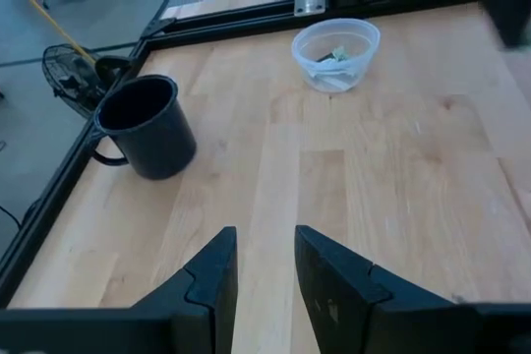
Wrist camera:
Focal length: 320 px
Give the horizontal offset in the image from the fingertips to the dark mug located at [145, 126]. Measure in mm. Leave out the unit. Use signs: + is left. 104
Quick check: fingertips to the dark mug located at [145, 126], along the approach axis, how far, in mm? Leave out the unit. 234
